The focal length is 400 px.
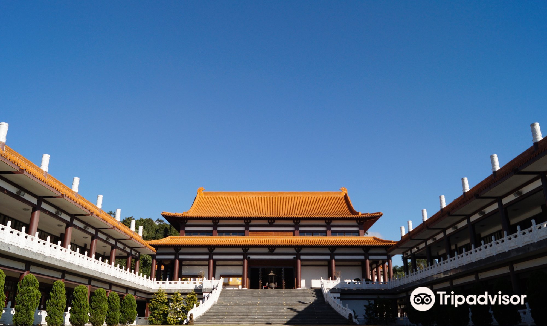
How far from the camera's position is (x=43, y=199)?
23.3 m

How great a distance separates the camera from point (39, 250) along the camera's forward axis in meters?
20.0

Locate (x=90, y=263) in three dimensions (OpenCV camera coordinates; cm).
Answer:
(-1154, 631, 2505)

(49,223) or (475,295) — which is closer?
(475,295)

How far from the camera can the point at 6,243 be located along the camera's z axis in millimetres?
17531

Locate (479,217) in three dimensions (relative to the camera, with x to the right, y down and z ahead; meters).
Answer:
(13.10, 3.46, 25.23)

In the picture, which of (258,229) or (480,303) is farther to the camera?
(258,229)

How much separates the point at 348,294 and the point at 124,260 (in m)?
39.3

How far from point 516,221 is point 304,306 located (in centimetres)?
1581

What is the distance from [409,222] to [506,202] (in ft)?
39.6

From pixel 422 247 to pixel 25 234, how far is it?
28875mm

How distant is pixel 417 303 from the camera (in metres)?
26.9

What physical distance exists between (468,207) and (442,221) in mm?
3034

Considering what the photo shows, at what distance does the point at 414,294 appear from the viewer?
27.9 m

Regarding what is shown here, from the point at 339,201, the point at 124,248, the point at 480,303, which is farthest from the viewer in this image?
the point at 339,201

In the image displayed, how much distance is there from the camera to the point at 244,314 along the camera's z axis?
28375mm

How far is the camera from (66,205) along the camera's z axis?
24734mm

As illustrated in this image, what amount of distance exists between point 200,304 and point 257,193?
2217cm

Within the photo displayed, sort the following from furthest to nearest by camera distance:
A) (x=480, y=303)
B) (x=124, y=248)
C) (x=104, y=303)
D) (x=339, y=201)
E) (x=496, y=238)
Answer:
(x=339, y=201) → (x=124, y=248) → (x=496, y=238) → (x=104, y=303) → (x=480, y=303)

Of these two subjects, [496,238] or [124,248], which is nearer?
[496,238]

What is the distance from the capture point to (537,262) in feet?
62.1

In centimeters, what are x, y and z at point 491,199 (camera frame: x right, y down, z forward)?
(1279, 213, 2331)

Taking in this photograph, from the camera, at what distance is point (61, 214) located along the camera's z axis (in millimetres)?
25578
